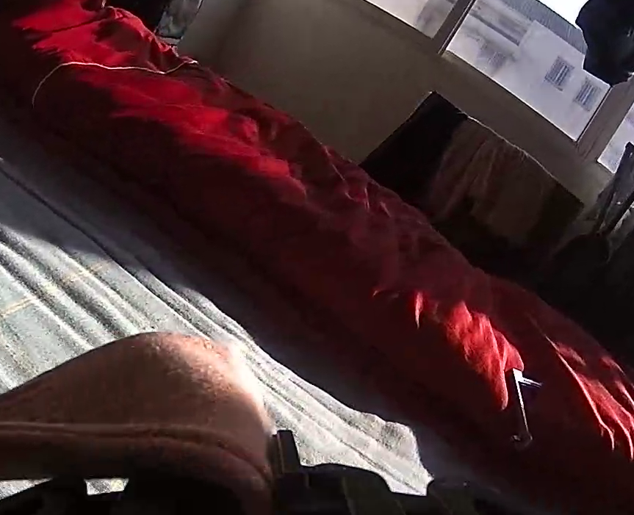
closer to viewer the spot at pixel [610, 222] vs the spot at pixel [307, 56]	spot at pixel [610, 222]
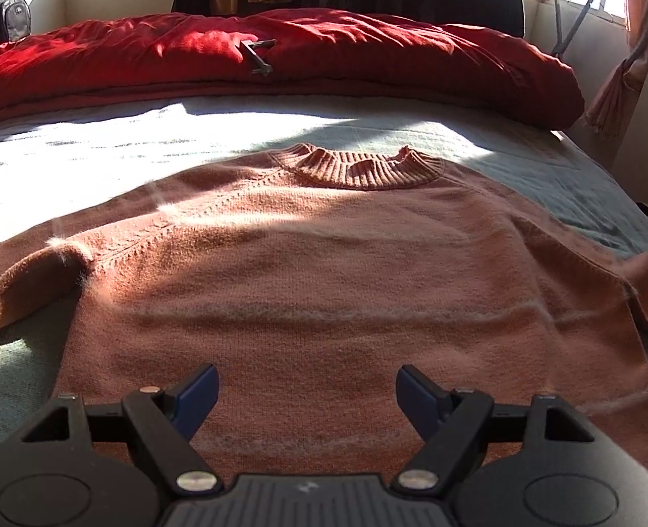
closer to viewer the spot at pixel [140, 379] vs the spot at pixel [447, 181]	spot at pixel [140, 379]
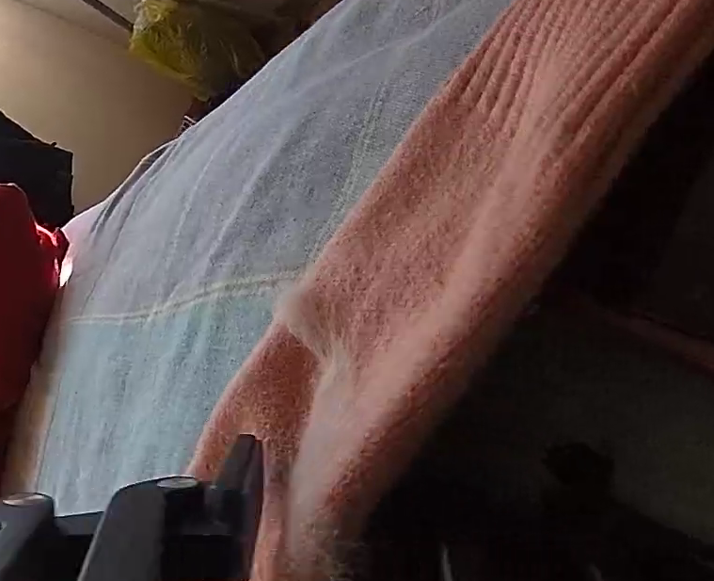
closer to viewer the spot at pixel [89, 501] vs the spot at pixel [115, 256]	spot at pixel [89, 501]
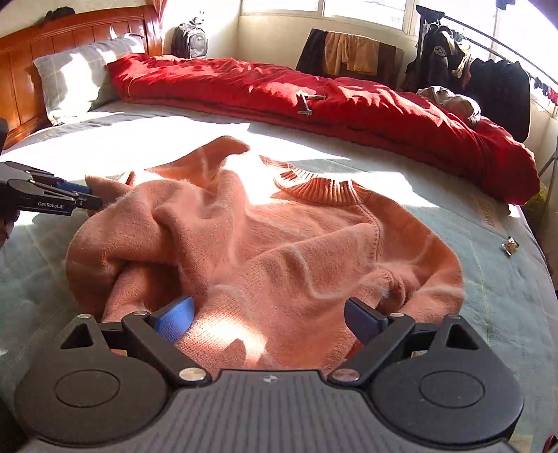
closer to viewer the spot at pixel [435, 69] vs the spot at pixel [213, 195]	spot at pixel [213, 195]
